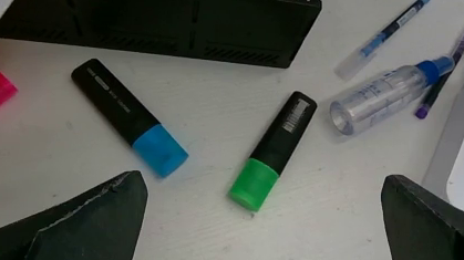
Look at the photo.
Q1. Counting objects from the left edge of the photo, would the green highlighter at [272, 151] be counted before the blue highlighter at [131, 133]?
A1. no

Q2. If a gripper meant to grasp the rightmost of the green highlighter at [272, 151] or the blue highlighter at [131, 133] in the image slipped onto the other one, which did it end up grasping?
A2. the blue highlighter

